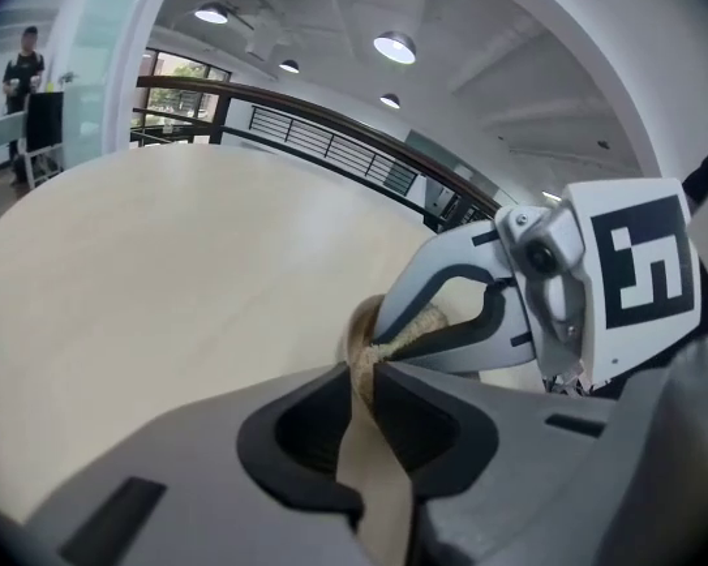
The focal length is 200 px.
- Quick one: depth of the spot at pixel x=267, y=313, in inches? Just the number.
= 6.5
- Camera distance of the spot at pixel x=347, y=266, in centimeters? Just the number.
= 26.5
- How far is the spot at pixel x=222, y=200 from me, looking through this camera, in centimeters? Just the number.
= 26.0
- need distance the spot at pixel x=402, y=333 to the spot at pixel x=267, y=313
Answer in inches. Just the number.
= 4.5
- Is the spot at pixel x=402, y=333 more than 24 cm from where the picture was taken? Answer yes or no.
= No
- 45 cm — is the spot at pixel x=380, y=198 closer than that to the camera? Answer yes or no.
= No
